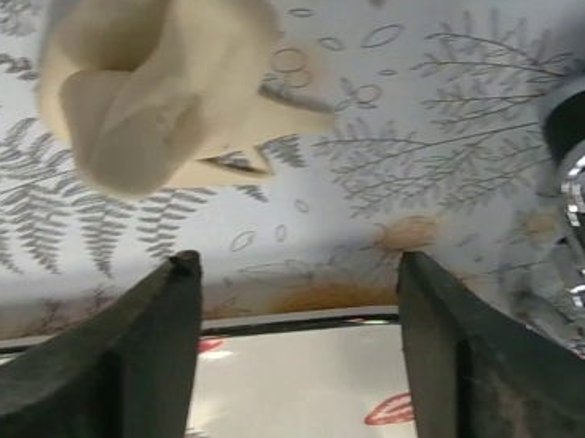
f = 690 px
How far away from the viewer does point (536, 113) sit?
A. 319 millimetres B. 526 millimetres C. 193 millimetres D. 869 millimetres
C.
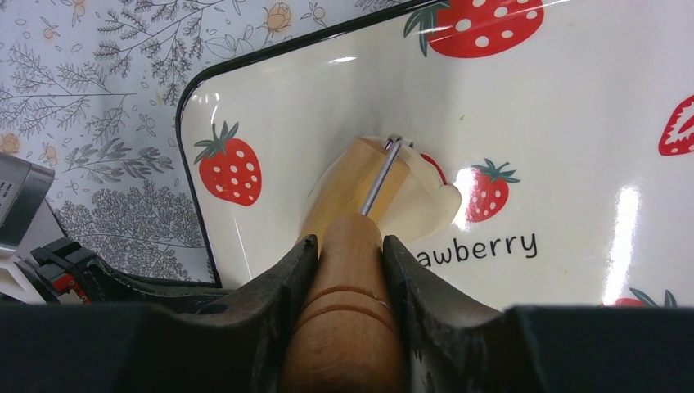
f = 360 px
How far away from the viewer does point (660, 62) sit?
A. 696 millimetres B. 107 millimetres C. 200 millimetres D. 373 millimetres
C.
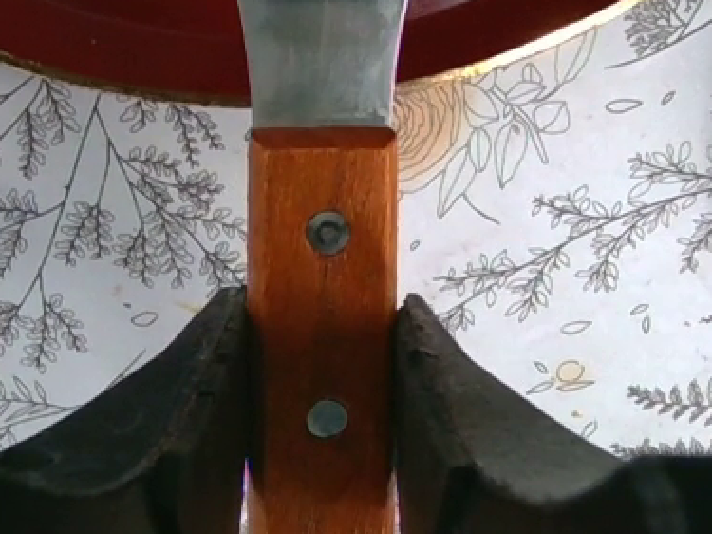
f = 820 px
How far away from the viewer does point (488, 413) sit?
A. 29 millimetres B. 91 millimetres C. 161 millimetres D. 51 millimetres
B.
